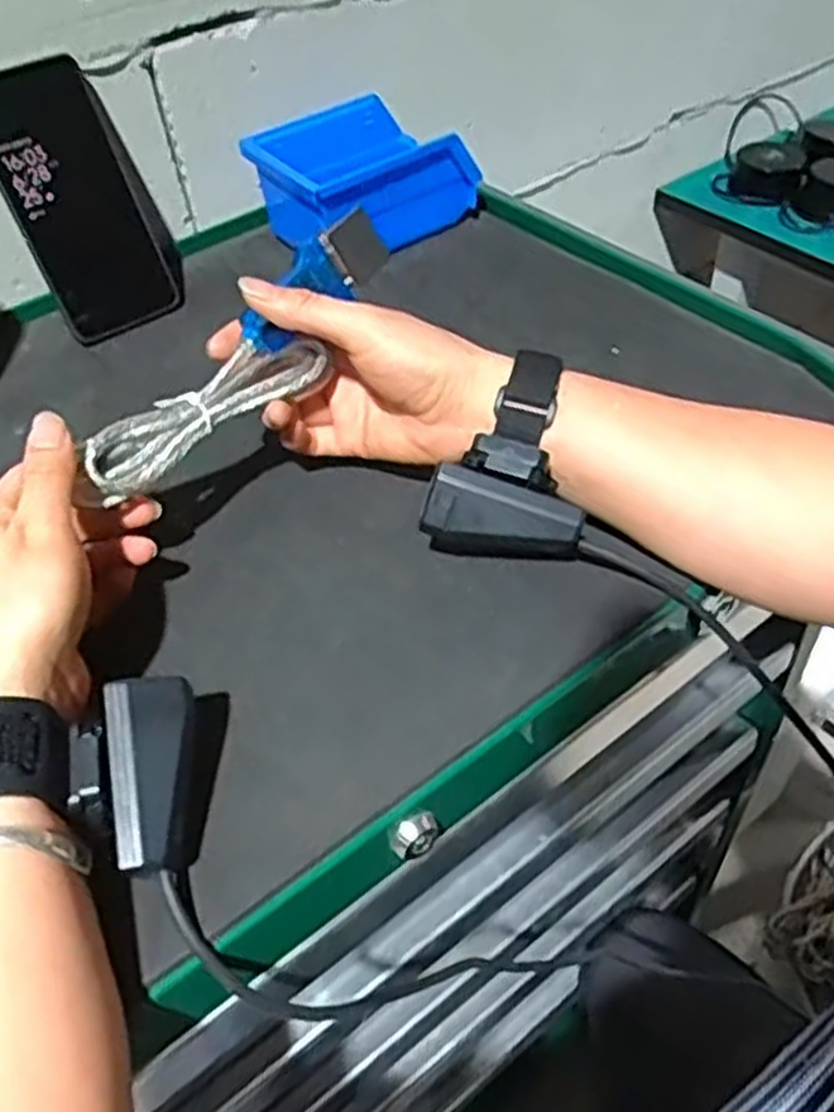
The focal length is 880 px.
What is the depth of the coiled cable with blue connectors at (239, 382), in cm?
42.2
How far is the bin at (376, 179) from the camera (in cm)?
64.5
